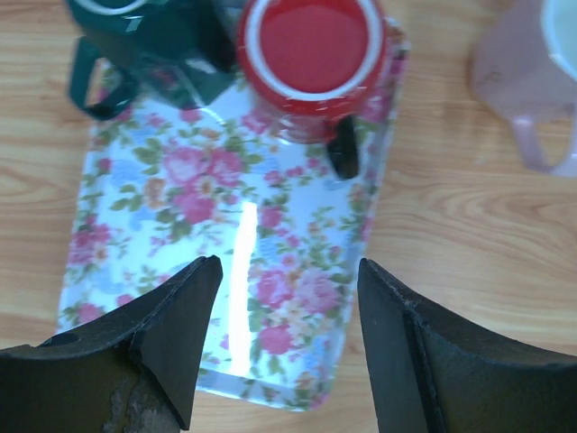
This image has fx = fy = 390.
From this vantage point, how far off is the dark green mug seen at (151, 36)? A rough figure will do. 20 cm.
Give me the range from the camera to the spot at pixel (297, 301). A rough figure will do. 30 cm.
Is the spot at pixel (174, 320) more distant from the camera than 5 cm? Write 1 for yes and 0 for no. 1
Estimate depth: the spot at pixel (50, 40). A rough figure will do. 30 cm.
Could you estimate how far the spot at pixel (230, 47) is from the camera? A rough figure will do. 26 cm.
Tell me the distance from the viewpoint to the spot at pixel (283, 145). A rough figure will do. 29 cm.
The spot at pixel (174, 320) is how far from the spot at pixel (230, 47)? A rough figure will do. 21 cm.
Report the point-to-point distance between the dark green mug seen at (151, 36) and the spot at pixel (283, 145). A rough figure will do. 12 cm.
